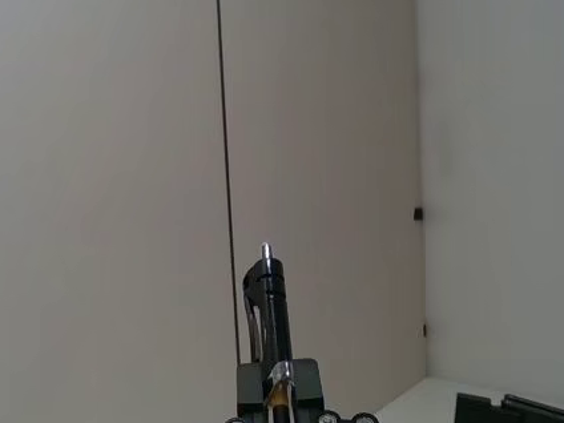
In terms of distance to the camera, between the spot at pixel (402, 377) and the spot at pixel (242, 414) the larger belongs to the spot at pixel (402, 377).
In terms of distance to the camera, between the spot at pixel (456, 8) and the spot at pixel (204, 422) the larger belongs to the spot at pixel (456, 8).
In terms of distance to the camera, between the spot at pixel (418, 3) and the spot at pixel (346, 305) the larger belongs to the spot at pixel (418, 3).
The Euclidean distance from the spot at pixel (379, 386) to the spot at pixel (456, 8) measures 54 centimeters.
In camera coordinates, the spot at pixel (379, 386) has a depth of 72 centimeters.
